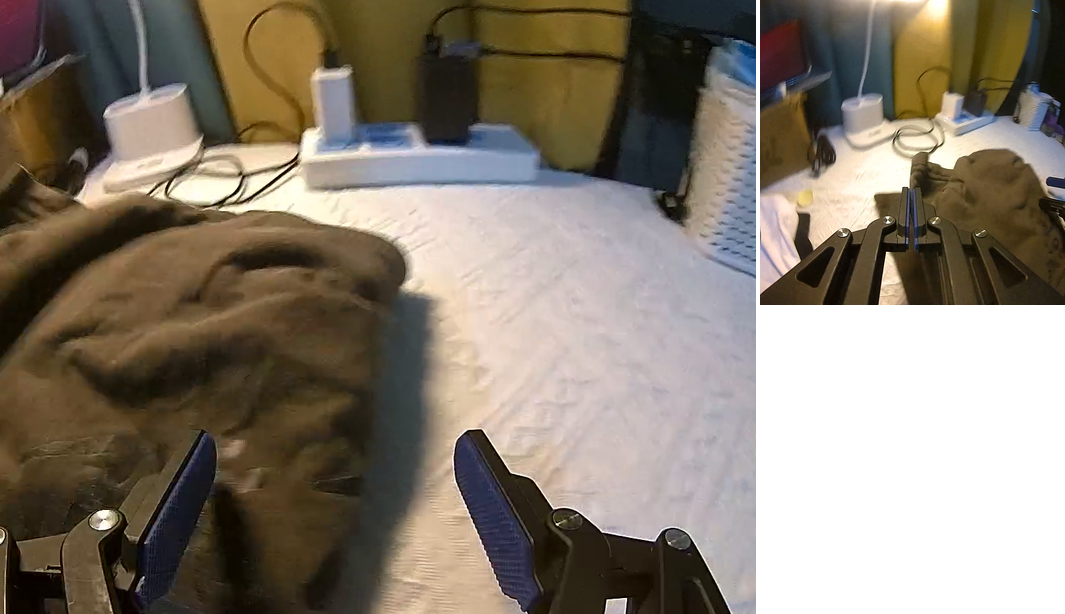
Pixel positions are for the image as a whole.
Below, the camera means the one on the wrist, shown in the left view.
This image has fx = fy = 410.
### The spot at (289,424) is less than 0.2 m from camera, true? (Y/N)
Y.

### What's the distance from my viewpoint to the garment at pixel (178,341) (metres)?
0.135 m.

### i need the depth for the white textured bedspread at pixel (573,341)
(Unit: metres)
0.188 m.

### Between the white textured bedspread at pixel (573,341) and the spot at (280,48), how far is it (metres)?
0.312 m.

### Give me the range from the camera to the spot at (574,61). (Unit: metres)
0.251 m.

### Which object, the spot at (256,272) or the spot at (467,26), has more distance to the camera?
The spot at (467,26).

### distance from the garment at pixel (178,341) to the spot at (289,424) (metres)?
0.050 m.

